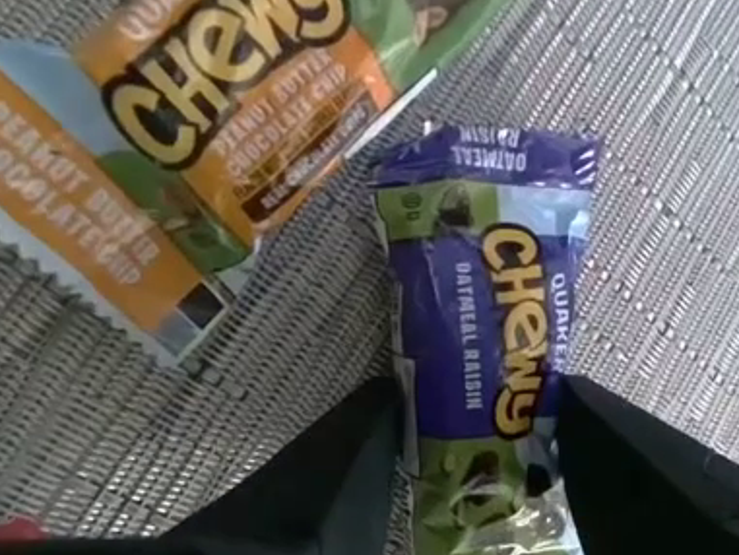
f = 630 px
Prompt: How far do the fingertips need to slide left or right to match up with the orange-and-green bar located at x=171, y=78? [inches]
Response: It's 1.5in to the left.

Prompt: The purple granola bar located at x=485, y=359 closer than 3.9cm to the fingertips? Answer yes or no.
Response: Yes

